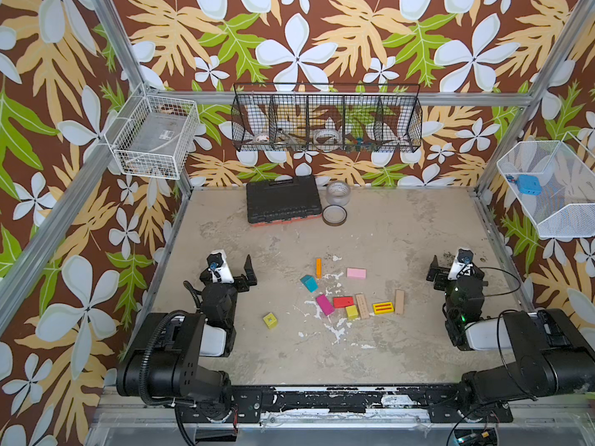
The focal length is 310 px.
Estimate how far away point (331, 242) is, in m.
1.07
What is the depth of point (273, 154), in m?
1.15
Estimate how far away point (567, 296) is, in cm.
82.6
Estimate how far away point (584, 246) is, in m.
0.77
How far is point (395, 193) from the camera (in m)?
1.23
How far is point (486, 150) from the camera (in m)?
1.13
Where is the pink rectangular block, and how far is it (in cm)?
(353, 273), 97.7 cm
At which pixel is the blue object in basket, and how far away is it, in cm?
(529, 184), 87.1 cm
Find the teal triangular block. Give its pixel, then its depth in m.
(311, 283), 0.947 m
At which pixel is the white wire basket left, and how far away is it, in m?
(153, 136), 0.872 m
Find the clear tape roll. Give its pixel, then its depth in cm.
(338, 192), 121.4 cm
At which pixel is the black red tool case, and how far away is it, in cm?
(275, 202), 114.4 cm
